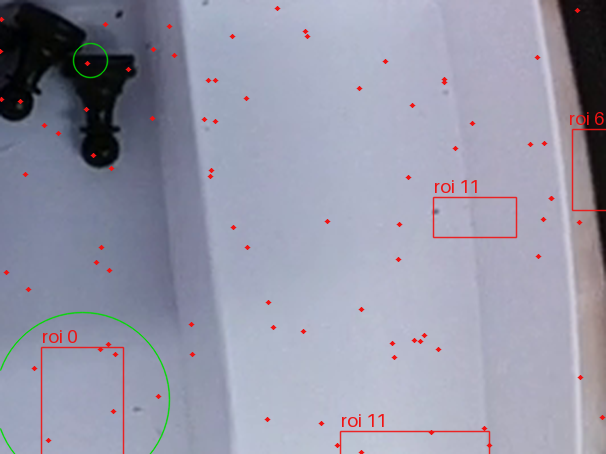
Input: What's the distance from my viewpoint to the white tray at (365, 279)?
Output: 19.5 cm.
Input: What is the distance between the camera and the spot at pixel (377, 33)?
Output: 19.7 cm.
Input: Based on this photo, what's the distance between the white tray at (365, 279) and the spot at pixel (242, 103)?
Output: 5.1 cm.
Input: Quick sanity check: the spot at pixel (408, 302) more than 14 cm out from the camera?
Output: Yes.
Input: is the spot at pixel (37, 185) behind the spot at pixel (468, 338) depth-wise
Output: No.
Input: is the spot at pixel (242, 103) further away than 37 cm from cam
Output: No.
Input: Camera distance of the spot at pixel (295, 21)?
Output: 18.9 cm.
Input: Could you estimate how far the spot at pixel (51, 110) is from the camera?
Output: 16.8 cm.
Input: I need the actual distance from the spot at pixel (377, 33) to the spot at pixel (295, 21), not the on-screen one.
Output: 2.2 cm.
